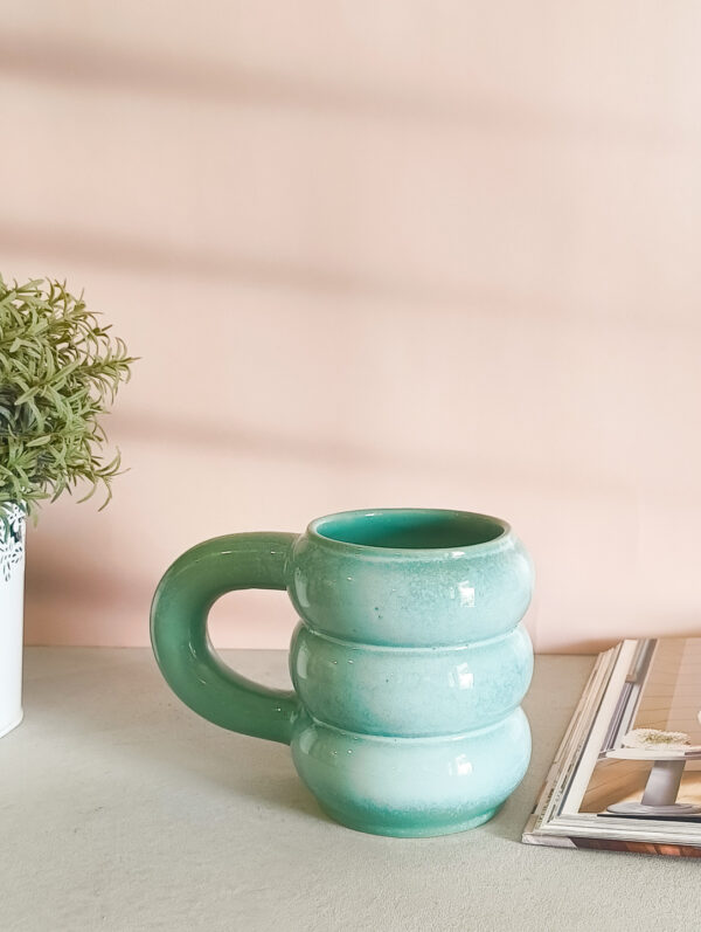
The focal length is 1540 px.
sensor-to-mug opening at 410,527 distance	588 mm
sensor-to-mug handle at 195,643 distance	572 mm
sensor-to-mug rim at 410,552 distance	516 mm
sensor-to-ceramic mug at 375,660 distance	522 mm
